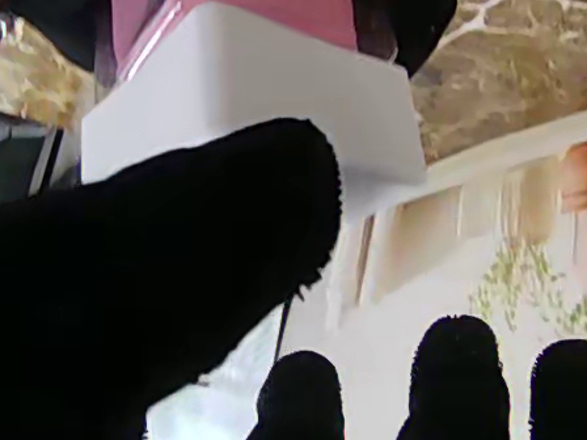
[request] Does the surface at (354, 34) fall at a range of less than 8 cm from the camera? Write 1 for yes and 0 for no.
[reply] 0
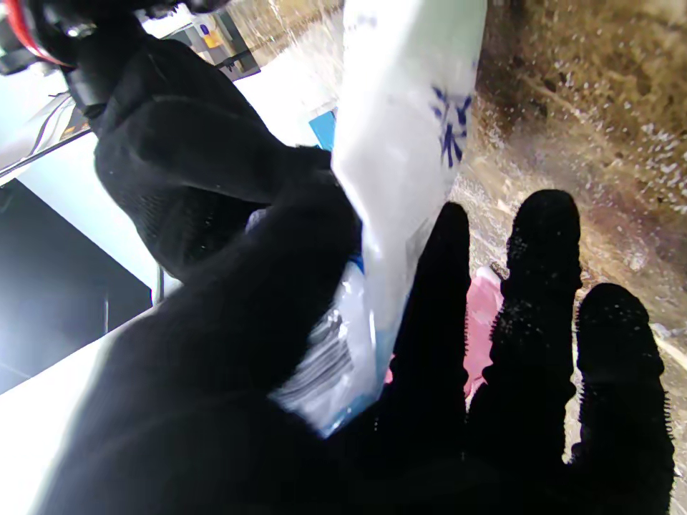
[request] Does the surface at (561, 226) fall at a range of less than 5 cm from the camera? Write 1 for yes and 0 for no.
[reply] 0
